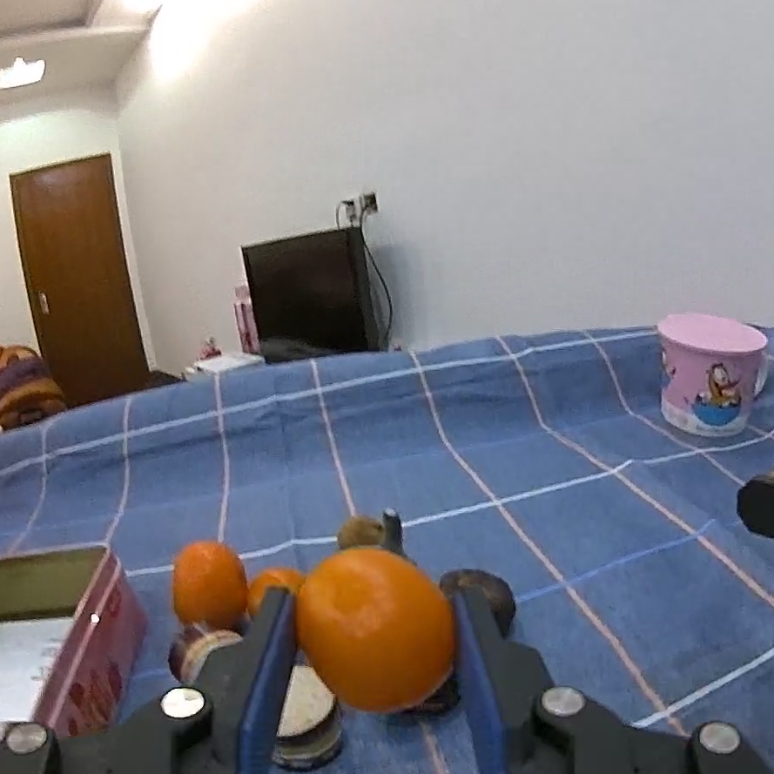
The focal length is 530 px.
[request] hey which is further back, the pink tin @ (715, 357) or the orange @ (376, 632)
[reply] the pink tin
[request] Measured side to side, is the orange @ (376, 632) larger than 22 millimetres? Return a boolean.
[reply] true
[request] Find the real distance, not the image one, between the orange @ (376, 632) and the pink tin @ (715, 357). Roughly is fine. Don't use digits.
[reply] three hundred eighty-four millimetres
